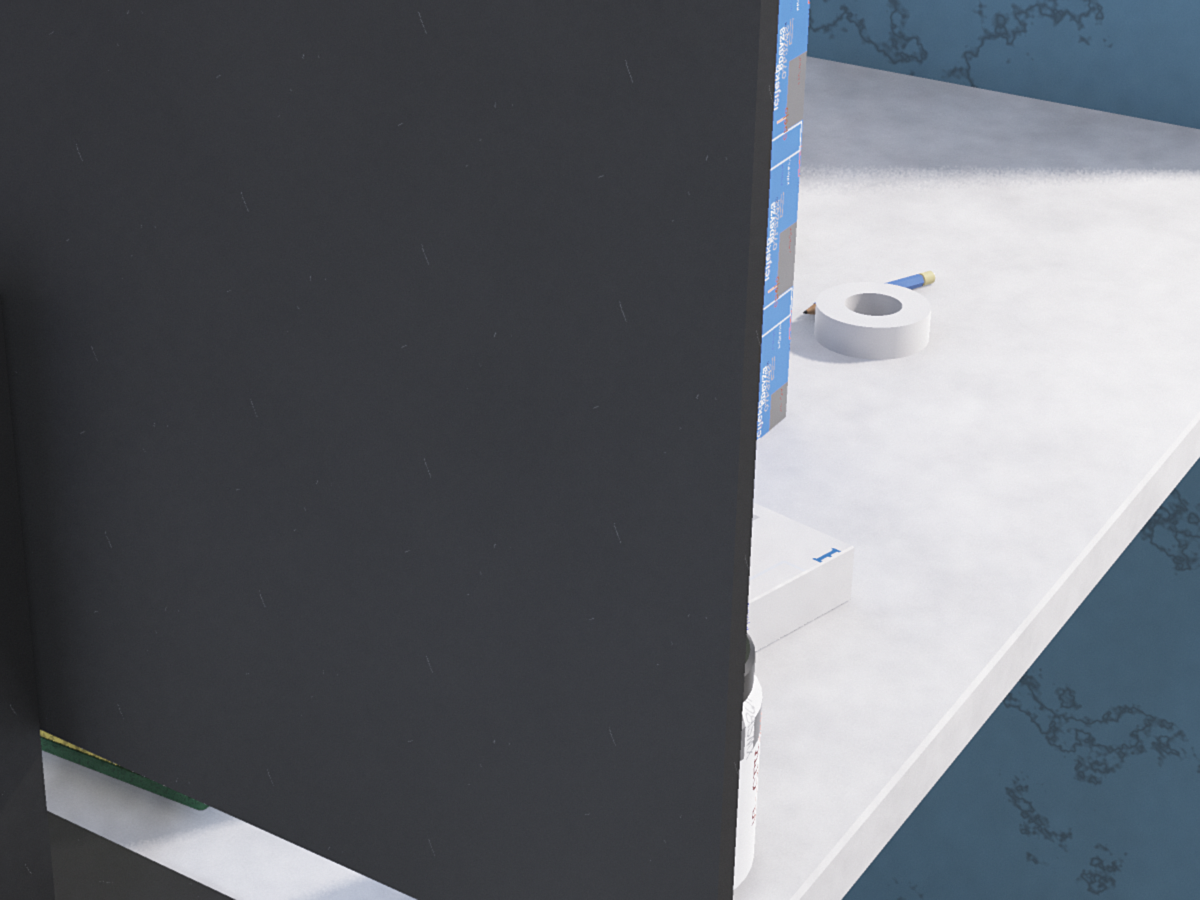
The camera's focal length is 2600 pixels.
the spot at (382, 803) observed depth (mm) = 744
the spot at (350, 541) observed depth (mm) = 712
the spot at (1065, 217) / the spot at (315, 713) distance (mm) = 956
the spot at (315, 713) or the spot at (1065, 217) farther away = spot at (1065, 217)
